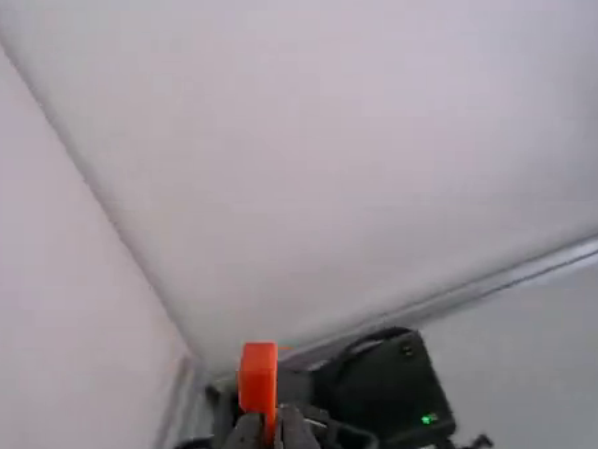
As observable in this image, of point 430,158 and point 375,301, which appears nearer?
point 430,158

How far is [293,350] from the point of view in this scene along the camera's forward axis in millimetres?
1034

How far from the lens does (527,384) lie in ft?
3.06

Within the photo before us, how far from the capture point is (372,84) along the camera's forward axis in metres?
0.86

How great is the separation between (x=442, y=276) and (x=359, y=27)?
1.545ft

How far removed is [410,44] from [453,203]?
11.09 inches

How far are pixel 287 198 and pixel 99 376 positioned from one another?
1.417 ft

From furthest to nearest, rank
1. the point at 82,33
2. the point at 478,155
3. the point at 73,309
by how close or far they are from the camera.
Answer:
the point at 478,155
the point at 82,33
the point at 73,309

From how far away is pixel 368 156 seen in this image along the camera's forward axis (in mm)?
904

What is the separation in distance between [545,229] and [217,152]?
1.978 feet

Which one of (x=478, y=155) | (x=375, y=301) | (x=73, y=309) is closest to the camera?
(x=73, y=309)

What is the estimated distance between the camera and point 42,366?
61.6 cm

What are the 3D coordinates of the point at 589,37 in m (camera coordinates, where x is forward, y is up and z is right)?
(0.842, 0.290, 0.451)

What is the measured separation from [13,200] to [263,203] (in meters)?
0.41

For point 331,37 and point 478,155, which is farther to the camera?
point 478,155

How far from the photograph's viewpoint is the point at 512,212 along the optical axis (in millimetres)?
942

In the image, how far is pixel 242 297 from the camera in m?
1.00

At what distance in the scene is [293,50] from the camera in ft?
2.76

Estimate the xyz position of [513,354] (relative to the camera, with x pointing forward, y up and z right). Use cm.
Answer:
(96.8, -24.1, 39.7)

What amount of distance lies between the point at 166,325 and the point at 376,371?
749 mm

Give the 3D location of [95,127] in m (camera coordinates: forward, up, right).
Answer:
(0.888, 0.168, -0.355)

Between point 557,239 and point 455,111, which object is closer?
point 455,111

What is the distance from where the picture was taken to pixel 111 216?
3.099 feet
